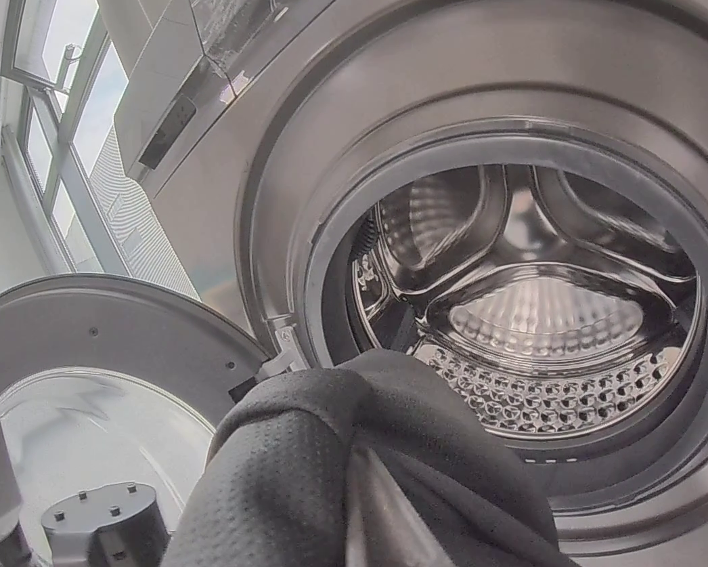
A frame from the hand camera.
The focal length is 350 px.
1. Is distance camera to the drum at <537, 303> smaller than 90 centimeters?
yep
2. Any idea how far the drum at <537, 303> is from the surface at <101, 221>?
around 279.8 centimeters
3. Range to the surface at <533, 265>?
around 47.0 centimeters
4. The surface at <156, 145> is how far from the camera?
around 29.6 centimeters
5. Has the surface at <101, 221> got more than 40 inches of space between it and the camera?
yep
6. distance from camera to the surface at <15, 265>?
around 259.5 centimeters
